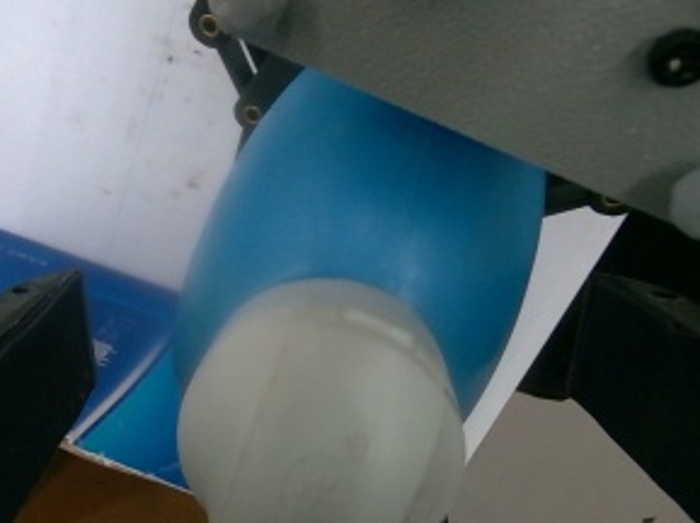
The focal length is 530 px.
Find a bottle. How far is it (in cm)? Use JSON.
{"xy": [364, 260], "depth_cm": 6.5}
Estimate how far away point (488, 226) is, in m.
0.08
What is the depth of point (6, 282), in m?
0.30
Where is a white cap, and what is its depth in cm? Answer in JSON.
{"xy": [323, 437], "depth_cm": 4.9}
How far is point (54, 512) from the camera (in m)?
0.28
